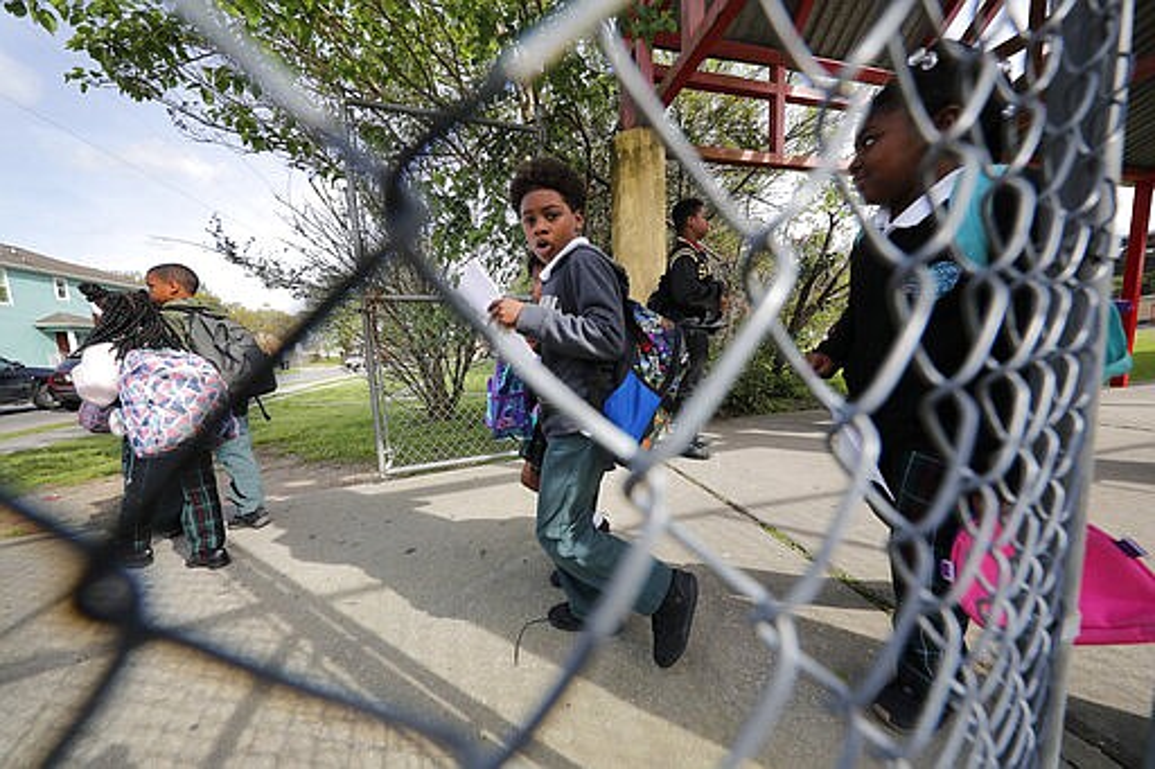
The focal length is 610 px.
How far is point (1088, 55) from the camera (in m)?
0.72
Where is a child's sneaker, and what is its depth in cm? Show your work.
Location: (901, 706)
Opposite edges: (876, 700), (944, 720)
Span in pixels = √((944 - 876)² + (720 - 700)²) = 71 px
Actual span ≈ 14.9 cm
Distance = focal length · actual span / span in pixels = 610 · 14.9 / 71 = 128.0 cm
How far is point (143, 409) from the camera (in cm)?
175.7
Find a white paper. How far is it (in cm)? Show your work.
Location: (483, 294)
Opposite edges: (463, 264), (528, 352)
Span in pixels = √((528 - 463)² + (352 - 264)²) = 109 px
Actual span ≈ 21.9 cm
Distance = focal length · actual span / span in pixels = 610 · 21.9 / 109 = 122.6 cm
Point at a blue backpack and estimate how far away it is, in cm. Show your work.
Location: (648, 373)
Opposite edges: (637, 440), (657, 314)
Span in pixels = √((657 - 637)² + (440 - 314)²) = 128 px
Actual span ≈ 30.7 cm
Distance = focal length · actual span / span in pixels = 610 · 30.7 / 128 = 146.3 cm
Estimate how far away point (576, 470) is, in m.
1.41
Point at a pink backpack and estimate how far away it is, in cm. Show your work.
Location: (170, 400)
Opposite edges: (120, 384), (235, 422)
Span in pixels = √((235 - 120)² + (422 - 384)²) = 121 px
Actual span ≈ 34.8 cm
Distance = focal length · actual span / span in pixels = 610 · 34.8 / 121 = 175.4 cm
